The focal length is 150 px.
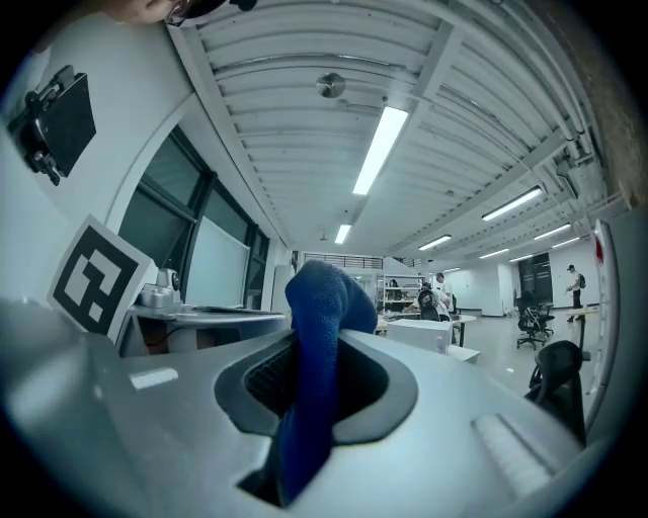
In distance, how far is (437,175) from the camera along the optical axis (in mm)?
1660

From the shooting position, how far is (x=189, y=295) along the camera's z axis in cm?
145.0

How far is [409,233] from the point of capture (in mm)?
3622

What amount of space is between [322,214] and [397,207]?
1467 mm

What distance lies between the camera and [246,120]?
44.92 inches

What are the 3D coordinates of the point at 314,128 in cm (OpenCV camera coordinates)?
(-8.8, -125.5, 128.2)

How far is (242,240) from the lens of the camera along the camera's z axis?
2760 mm

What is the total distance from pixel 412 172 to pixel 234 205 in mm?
2707

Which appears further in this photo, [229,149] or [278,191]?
[278,191]

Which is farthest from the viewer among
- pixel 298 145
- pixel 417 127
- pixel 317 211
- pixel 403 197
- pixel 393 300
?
pixel 393 300

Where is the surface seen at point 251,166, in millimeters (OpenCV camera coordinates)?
(-964, -1173, 1779)

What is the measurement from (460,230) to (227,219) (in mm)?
5029

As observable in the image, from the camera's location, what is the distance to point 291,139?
1406mm

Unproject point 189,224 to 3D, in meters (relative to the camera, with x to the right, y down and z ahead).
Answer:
(-1.416, -0.310, 1.297)

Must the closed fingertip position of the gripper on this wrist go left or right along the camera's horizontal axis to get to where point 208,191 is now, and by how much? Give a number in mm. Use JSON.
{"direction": "left", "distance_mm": 1314}

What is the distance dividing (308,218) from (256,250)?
4.901 ft

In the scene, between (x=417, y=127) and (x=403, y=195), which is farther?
(x=403, y=195)

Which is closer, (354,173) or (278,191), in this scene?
(354,173)

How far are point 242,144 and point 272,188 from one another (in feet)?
2.931

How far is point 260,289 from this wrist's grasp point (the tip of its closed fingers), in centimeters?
380.9

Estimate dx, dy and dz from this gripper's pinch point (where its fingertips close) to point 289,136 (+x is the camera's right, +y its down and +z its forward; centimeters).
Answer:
(-35.6, -130.3, 125.9)

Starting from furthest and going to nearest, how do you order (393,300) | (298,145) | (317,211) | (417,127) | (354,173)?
(393,300) → (317,211) → (354,173) → (298,145) → (417,127)

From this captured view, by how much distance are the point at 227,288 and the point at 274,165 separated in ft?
6.664

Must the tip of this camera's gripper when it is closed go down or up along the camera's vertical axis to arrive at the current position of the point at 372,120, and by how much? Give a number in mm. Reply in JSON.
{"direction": "up", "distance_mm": 1315}

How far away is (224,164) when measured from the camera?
1415 millimetres

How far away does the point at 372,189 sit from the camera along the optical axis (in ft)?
6.418

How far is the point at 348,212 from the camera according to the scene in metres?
2.910
